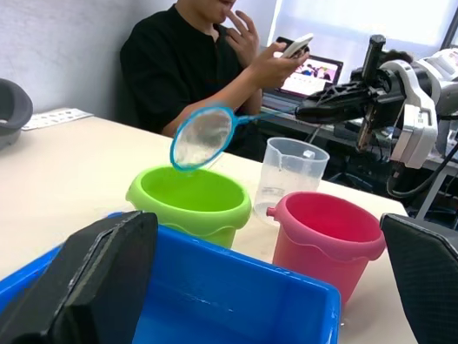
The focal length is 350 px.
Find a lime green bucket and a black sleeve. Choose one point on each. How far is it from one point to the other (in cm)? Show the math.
Lime green bucket: at (202, 204), depth ~ 42.6 cm
Black sleeve: at (149, 67), depth ~ 87.3 cm
Gap in the image plane ~ 40.2 cm
Depth gap = 87.3 - 42.6 = 44.7 cm
Straight-line distance = sqrt(gap in the image plane**2 + depth gap**2) = sqrt(40.2**2 + 44.7**2) = 60.1 cm
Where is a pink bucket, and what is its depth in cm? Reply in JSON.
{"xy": [328, 239], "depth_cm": 31.6}
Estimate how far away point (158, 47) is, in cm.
88.0
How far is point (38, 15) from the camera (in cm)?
68.9
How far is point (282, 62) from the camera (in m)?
0.836
